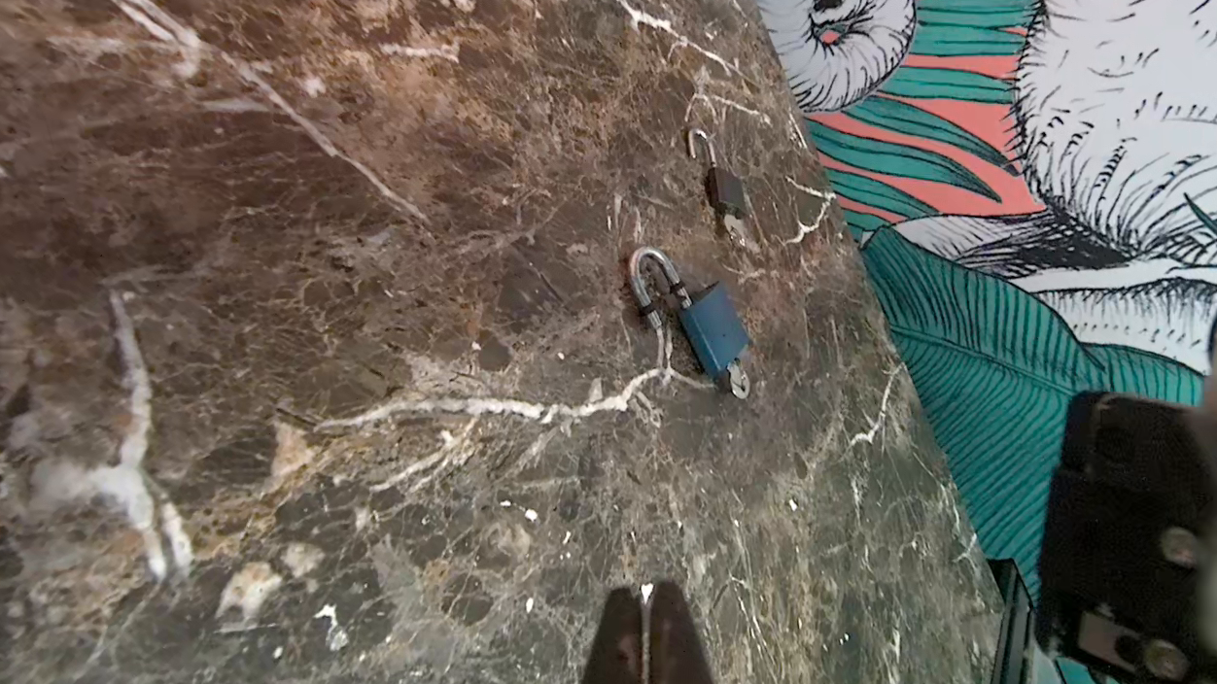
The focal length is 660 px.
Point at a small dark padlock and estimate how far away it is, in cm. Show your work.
Position in the image: (722, 184)
Edges: (701, 130), (745, 238)
Apparent size = sqrt((745 - 701)^2 + (238 - 130)^2) = 117 px
Physical size ≈ 8.2 cm
Depth = focal length * physical size / apparent size = 660 * 8.2 / 117 = 46.3 cm
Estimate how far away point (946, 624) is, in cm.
52.0
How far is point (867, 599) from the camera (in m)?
0.436
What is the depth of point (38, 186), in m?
0.173
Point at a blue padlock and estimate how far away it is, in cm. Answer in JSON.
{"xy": [710, 318], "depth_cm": 38.1}
